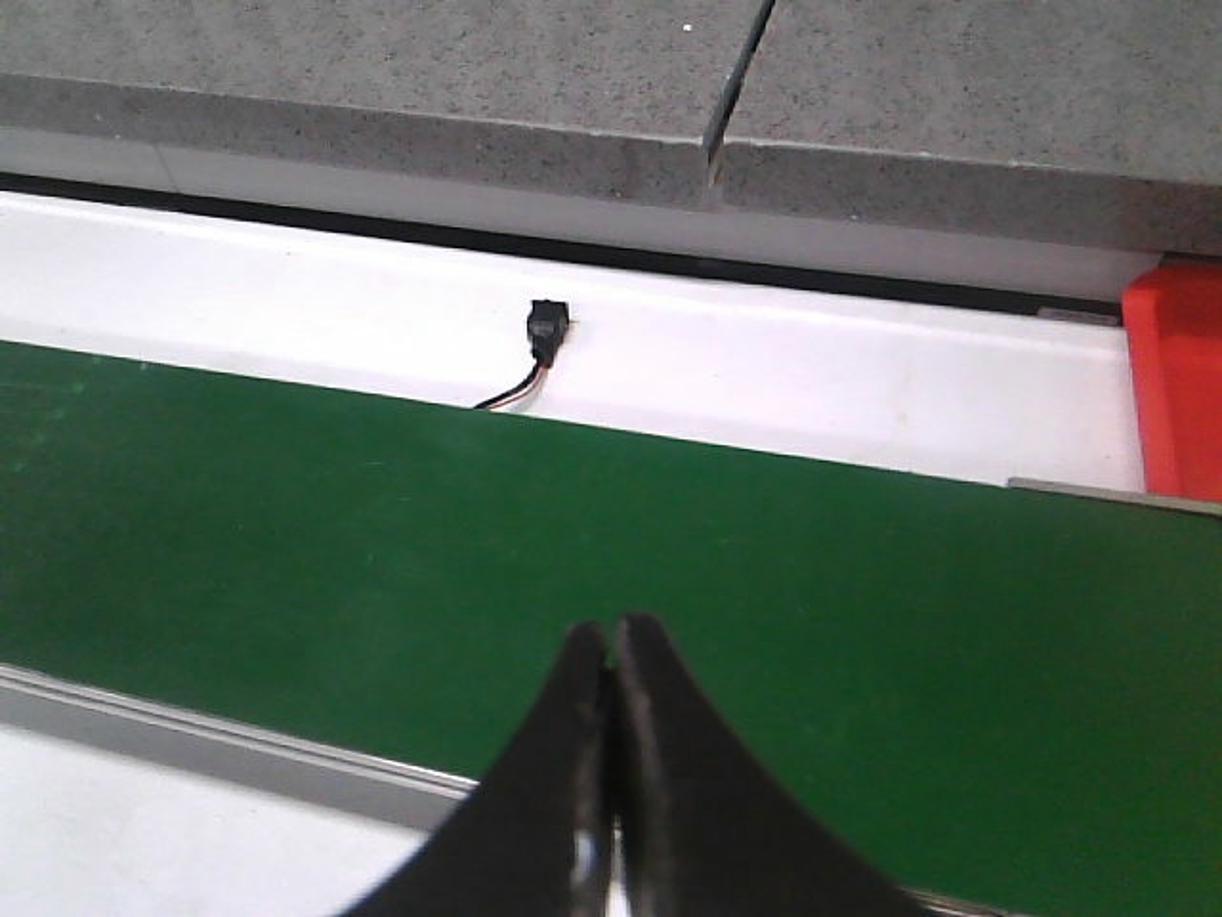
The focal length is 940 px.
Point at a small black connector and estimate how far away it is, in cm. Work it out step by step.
Pixel: (548, 316)
Edges: (547, 300), (547, 367)
Size in the image = 367 - 300 = 67 px
True size ~ 3.7 cm
Distance = focal length * true size / size in the image = 940 * 3.7 / 67 = 51.9 cm
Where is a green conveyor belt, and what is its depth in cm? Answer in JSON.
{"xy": [974, 669], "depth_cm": 30.4}
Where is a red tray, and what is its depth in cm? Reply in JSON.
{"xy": [1173, 304], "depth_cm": 46.2}
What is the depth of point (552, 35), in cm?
54.0
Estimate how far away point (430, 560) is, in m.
0.348
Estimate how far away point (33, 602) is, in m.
0.353
